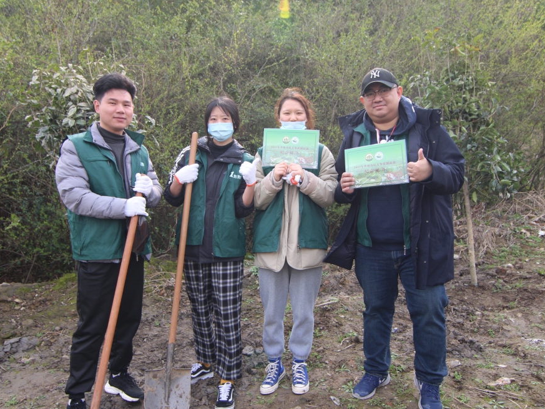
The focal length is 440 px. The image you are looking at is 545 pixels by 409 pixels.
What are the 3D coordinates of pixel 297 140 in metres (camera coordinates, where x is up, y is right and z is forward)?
(0.43, 0.17, 2.93)

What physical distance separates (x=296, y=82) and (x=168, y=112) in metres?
2.74

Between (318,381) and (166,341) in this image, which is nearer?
(318,381)

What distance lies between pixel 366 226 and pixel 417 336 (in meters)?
0.75

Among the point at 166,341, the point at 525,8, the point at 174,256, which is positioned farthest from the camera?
the point at 525,8

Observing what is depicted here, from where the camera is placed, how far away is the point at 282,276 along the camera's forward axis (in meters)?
3.01

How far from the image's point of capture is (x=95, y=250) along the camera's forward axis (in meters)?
2.65

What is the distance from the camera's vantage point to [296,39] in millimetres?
8154

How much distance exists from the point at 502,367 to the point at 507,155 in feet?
8.93

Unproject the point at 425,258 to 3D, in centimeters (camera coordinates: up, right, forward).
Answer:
(-32, 90, 257)

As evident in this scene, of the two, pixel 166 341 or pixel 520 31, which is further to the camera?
pixel 520 31

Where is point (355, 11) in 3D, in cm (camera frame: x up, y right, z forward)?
(392, 169, 884)

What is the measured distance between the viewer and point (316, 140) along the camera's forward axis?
293cm

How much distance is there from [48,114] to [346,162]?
2.84 metres

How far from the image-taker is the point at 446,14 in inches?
321

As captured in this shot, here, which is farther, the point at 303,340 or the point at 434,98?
the point at 434,98

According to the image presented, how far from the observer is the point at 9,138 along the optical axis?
4.99 meters

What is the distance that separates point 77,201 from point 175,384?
1312 millimetres

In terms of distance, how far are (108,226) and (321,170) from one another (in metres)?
1.46

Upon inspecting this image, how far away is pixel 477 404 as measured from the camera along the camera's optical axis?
2.92 metres

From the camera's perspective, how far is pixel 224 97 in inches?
120

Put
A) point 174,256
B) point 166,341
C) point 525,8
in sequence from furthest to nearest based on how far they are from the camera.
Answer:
1. point 525,8
2. point 174,256
3. point 166,341

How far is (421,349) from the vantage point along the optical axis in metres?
2.71
